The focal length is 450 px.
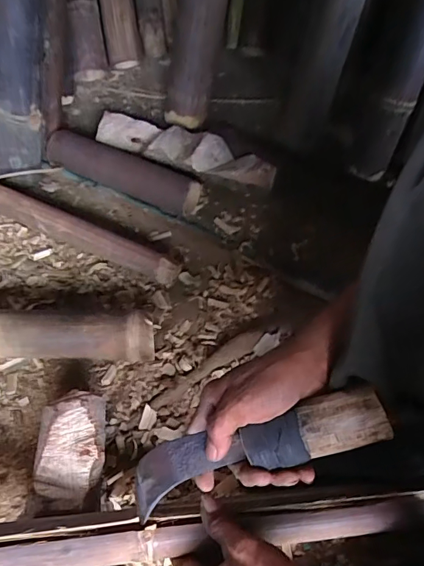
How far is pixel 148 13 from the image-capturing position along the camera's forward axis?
887 millimetres

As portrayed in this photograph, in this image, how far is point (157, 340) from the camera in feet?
1.986

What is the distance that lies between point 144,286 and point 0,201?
0.829 ft

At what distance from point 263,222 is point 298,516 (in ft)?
1.453

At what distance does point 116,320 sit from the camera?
54.8cm

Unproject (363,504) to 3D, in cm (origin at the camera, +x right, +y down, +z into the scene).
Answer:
(15.4, 23.1, 45.0)

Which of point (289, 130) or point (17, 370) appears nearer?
point (17, 370)

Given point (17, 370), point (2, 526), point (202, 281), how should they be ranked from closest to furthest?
point (2, 526), point (17, 370), point (202, 281)

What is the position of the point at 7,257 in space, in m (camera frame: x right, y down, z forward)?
(-0.308, -0.032, 0.661)

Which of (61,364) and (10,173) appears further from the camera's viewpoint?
(10,173)

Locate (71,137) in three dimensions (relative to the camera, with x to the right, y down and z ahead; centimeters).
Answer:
(-22.5, -21.6, 73.5)

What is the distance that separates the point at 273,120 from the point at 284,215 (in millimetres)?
167

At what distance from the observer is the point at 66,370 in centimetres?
56.8

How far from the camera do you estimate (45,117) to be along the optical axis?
0.738 meters

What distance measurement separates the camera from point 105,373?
1.875ft

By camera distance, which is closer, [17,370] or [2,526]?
[2,526]

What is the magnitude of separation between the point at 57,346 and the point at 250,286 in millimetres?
279

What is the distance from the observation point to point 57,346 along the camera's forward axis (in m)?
0.534

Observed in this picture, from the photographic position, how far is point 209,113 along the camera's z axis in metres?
0.855

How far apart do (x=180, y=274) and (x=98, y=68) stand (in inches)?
17.86

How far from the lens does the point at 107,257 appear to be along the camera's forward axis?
2.164 feet

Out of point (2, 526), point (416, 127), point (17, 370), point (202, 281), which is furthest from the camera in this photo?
point (416, 127)

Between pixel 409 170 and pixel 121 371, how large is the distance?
424 mm
